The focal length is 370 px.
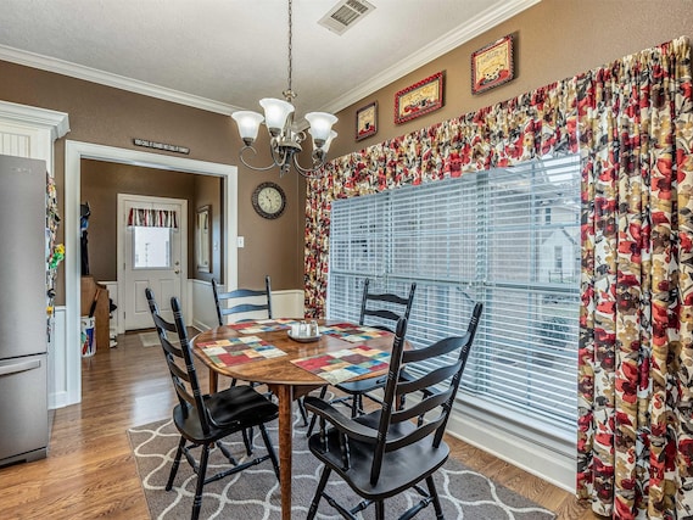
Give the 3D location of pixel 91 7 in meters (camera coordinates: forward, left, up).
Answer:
(2.31, 1.57, 1.55)

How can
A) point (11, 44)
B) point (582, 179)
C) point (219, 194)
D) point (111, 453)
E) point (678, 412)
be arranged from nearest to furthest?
point (678, 412) → point (582, 179) → point (111, 453) → point (11, 44) → point (219, 194)

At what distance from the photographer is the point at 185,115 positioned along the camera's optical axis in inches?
142

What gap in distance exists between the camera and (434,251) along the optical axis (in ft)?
9.16

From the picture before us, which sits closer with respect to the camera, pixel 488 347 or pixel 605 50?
pixel 605 50

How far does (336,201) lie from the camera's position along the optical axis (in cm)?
374

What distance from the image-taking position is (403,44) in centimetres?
271

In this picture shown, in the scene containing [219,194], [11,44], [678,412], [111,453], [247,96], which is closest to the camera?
[678,412]

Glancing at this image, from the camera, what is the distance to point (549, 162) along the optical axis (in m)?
2.09

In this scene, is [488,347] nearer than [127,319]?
Yes

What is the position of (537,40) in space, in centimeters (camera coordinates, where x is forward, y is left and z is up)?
(214, -110, 126)

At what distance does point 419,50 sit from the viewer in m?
2.77

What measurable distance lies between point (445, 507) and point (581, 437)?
0.75 meters

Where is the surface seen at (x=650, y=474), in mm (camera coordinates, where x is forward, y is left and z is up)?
(1594, -1308, -920)

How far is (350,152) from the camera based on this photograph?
138 inches

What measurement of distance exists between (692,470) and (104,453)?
3014mm

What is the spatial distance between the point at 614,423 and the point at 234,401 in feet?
6.06

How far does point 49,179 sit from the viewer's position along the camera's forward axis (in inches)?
105

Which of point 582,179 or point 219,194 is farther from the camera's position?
point 219,194

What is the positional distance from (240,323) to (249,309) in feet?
0.75

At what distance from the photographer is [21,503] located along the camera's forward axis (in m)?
1.85

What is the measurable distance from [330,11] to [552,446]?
9.37ft

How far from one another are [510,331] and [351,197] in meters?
1.80
